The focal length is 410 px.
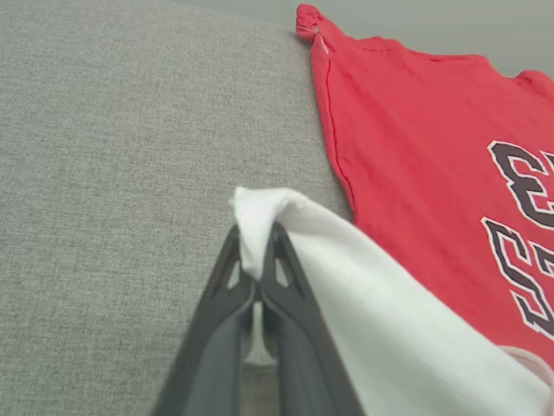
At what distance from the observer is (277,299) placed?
0.251ft

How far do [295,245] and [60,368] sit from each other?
10.4 centimetres

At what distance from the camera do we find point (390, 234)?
211 mm

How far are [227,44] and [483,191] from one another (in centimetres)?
21.1

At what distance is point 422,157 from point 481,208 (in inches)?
1.85

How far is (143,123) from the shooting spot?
0.744 feet

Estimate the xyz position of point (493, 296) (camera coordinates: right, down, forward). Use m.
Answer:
(0.107, 0.043, 0.210)

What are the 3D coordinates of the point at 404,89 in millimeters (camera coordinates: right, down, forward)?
(101, -95, 334)

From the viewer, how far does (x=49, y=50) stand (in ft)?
0.826

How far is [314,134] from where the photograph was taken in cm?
26.0

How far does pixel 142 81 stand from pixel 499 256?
9.17 inches

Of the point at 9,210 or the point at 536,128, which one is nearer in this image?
the point at 9,210

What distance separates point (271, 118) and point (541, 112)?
26.9 cm

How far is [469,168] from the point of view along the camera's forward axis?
0.279 meters

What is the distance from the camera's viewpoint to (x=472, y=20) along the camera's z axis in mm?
624

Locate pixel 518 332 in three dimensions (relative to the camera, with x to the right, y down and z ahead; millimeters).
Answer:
(115, 59, 201)

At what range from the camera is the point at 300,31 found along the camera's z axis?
352 millimetres

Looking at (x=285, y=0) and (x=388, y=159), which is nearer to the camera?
(x=388, y=159)

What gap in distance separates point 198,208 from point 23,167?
88 millimetres

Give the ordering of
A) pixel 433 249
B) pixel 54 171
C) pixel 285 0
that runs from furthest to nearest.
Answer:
pixel 285 0
pixel 433 249
pixel 54 171

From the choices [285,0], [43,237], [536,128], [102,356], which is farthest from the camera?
[285,0]

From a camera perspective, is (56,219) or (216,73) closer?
(56,219)

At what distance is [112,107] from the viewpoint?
230 mm
